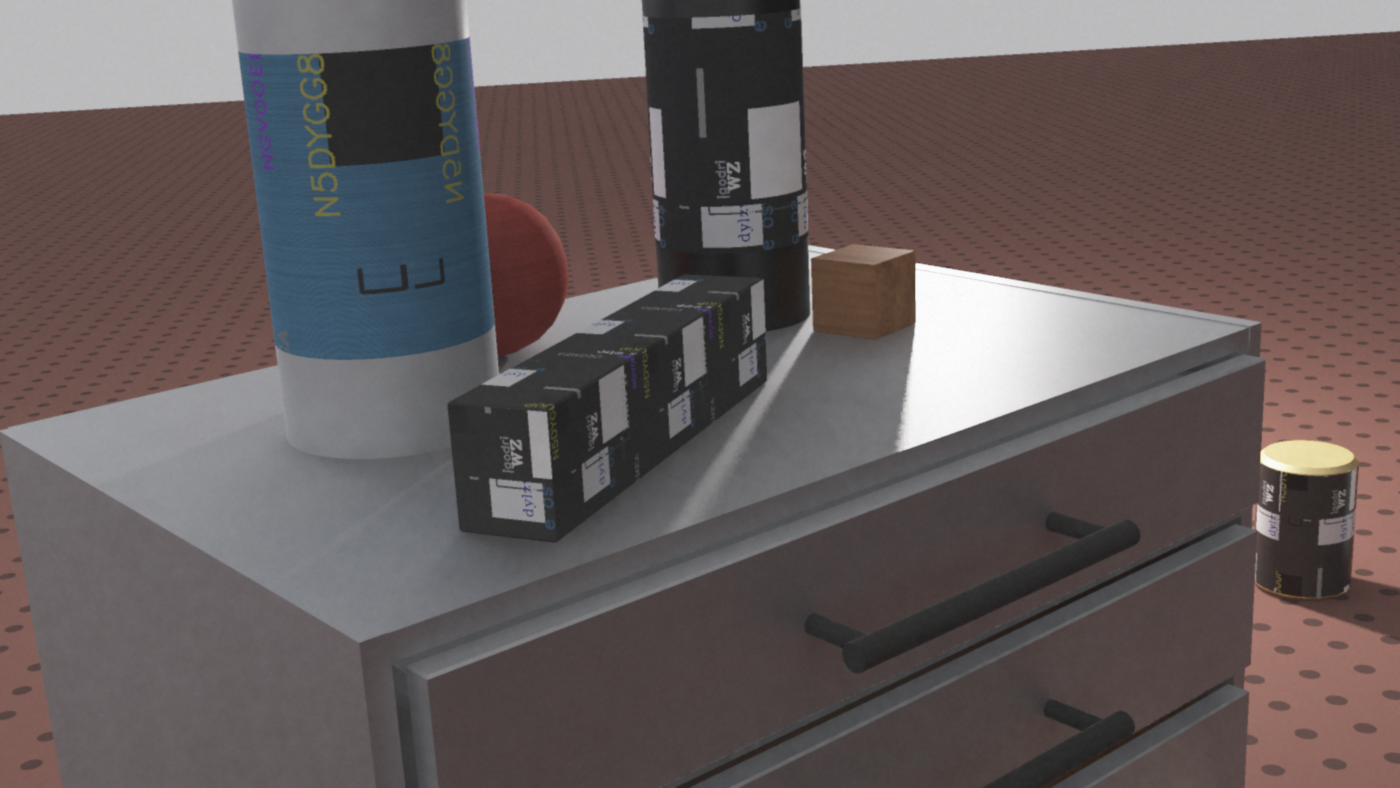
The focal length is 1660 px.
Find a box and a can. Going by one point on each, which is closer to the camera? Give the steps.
Box: pixel (604, 406), depth ~ 57.4 cm
Can: pixel (1306, 520), depth ~ 127.2 cm
Depths: 57.4 < 127.2
Closer: box
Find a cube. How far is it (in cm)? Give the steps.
Location: (863, 291)
Edges: (812, 292), (915, 291)
Span in pixels = sqrt((915 - 812)**2 + (292 - 291)**2) = 103 px
Actual span ~ 4.9 cm
Distance = focal length * actual span / span in pixels = 1660 * 4.9 / 103 = 79.0 cm
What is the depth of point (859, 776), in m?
0.62
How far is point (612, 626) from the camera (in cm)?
52.8
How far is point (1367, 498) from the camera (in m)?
1.50
